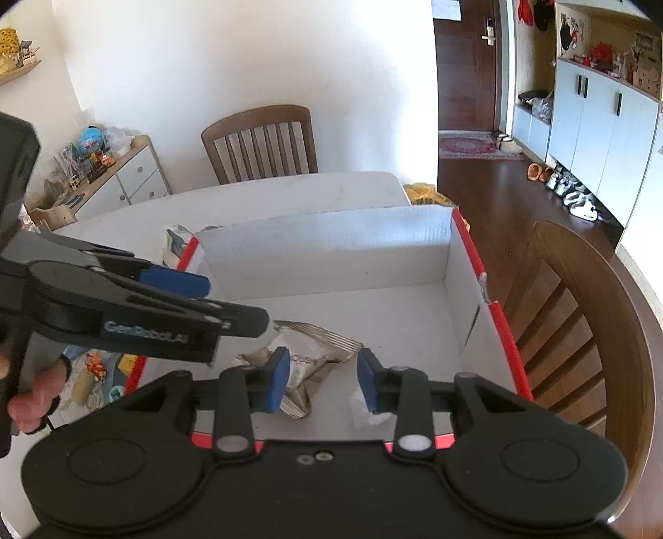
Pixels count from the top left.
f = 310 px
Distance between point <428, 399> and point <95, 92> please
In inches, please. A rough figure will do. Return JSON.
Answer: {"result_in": 67}
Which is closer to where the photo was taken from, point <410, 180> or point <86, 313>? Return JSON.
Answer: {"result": "point <86, 313>"}
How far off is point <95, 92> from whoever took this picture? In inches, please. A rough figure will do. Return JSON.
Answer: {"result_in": 37}
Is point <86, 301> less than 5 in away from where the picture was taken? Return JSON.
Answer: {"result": true}
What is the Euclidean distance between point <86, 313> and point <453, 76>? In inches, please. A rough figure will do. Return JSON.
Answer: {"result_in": 120}
